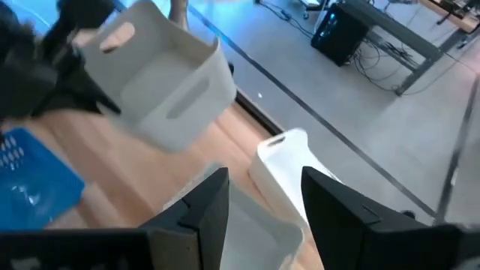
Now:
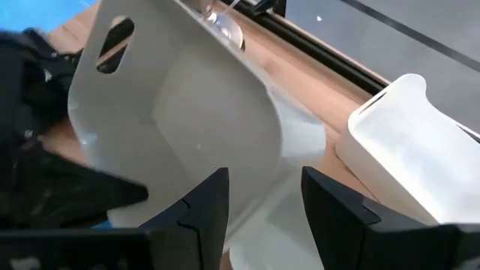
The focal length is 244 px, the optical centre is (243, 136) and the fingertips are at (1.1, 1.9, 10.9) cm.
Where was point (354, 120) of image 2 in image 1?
[263, 153]
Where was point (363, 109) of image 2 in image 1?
[266, 144]
